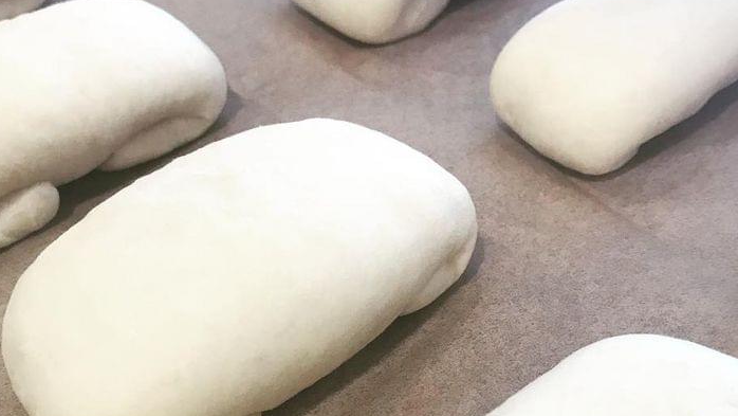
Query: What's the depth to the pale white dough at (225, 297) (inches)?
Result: Estimated at 10.2 in.
